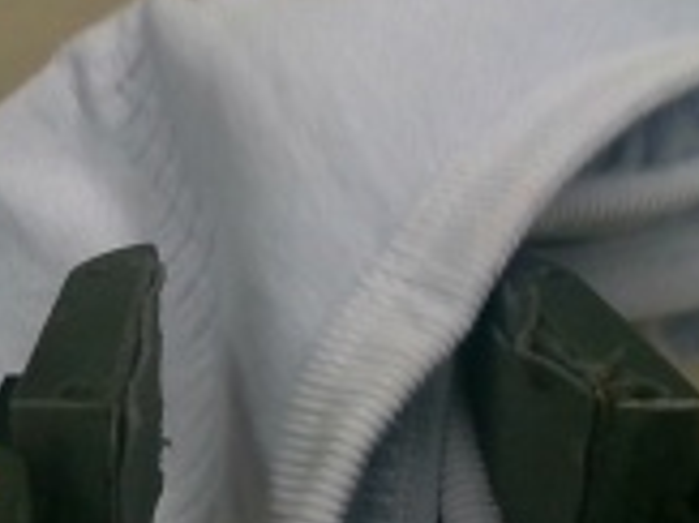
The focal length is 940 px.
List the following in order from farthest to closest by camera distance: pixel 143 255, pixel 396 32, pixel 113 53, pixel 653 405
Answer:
pixel 113 53, pixel 396 32, pixel 143 255, pixel 653 405

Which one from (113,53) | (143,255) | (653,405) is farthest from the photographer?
(113,53)

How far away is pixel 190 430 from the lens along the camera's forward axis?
4.63 inches

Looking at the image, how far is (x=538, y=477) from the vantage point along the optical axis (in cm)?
8.1

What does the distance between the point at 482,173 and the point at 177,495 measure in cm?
5.5

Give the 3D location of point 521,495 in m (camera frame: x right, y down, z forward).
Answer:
(0.015, 0.020, 0.084)

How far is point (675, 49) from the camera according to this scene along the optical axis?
0.102 m

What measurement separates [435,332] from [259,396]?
2.2 cm

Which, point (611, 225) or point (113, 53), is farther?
point (113, 53)

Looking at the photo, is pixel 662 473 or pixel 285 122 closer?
pixel 662 473

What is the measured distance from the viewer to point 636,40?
0.358 ft

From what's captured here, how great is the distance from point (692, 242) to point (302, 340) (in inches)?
2.64

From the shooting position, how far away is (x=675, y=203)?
4.37 inches

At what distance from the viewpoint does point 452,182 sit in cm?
9.4

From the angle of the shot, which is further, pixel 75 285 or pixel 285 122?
pixel 285 122

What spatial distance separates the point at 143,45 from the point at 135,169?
0.021 m

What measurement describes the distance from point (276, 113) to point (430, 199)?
2.7 cm

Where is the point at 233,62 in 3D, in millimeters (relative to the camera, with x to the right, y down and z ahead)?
(-16, -27, 124)

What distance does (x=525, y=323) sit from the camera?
0.085m

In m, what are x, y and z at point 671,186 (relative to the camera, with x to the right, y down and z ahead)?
(0.035, -0.008, 0.109)

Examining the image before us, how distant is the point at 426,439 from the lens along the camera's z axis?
9.1cm

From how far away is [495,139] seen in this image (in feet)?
0.317

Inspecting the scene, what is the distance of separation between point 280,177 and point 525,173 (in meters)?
0.027
